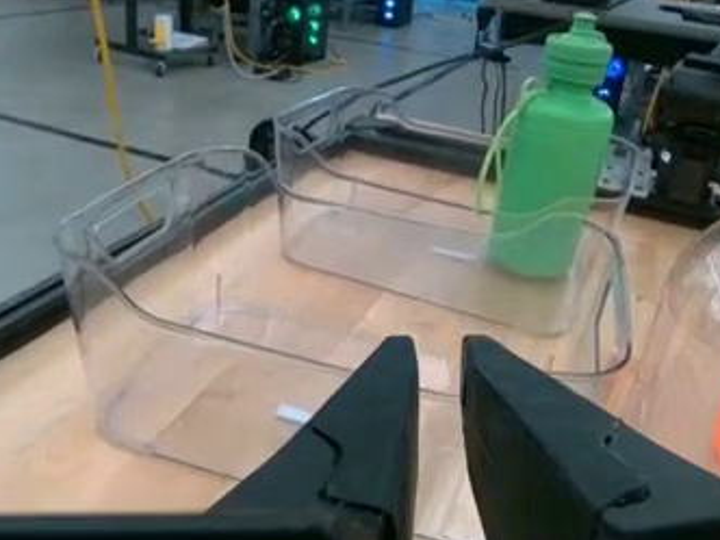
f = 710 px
(1) Is the measured width of the green bottle located at (554, 142) below 100 mm?
A. No B. Yes
Solution: B.
(2) To be horizontally centred in the wrist-camera photo, does the green bottle located at (554, 142) need to move right or left?
A. left B. right
Solution: A.
